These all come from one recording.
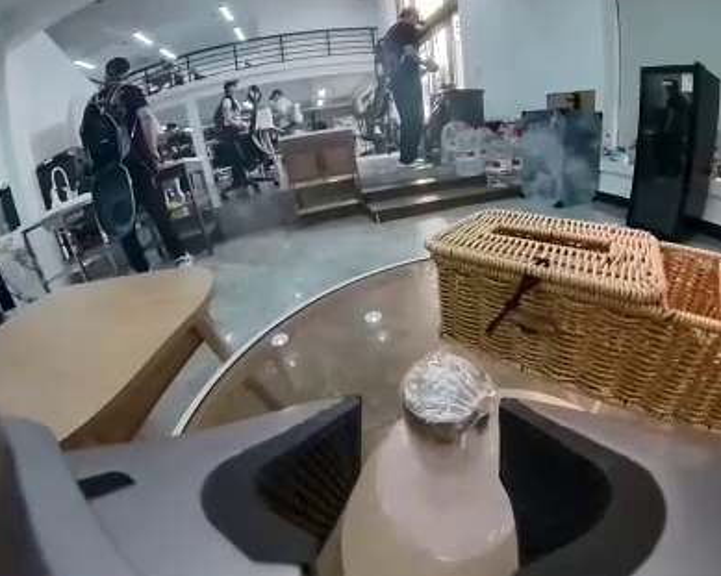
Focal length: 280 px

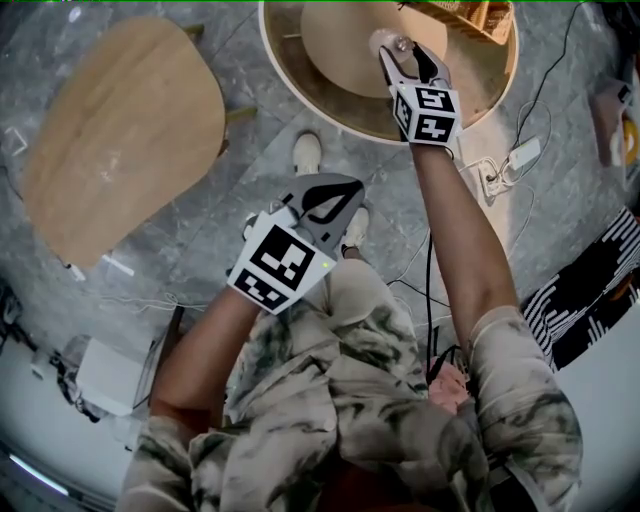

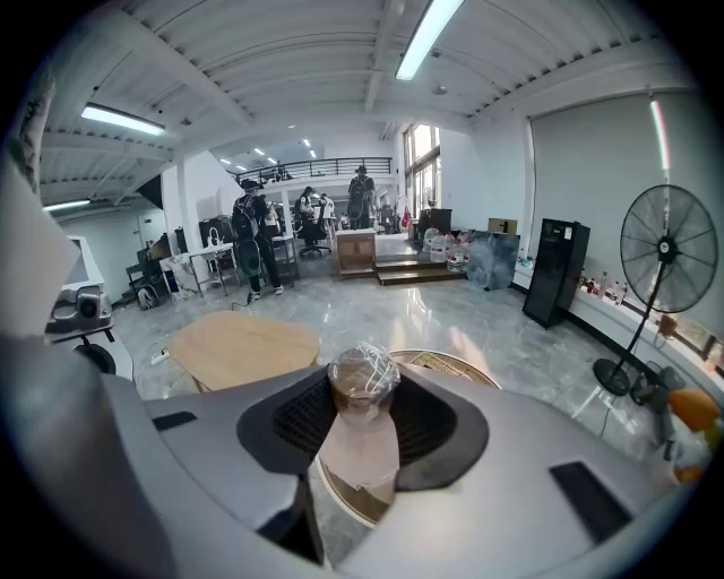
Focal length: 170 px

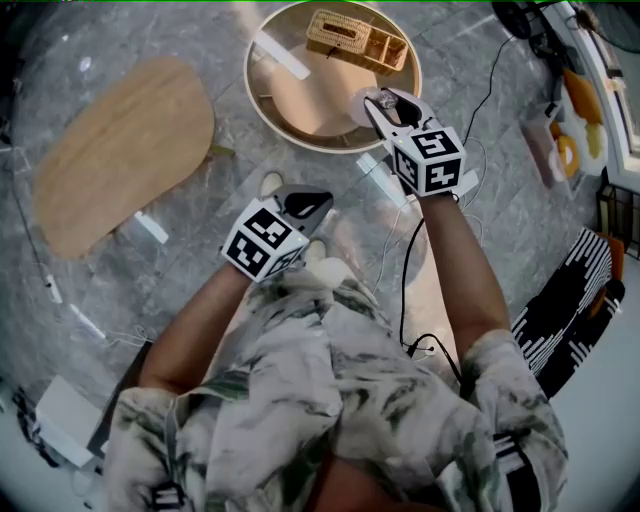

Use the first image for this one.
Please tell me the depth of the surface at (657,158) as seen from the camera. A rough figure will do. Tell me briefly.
1.0m, roughly.

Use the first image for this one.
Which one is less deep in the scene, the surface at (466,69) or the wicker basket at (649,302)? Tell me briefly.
Closer: the wicker basket at (649,302)

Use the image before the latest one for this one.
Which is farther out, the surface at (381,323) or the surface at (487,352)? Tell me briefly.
The surface at (381,323), it's more distant.

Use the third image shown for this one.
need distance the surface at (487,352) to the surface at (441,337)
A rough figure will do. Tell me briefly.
About 0.4m.

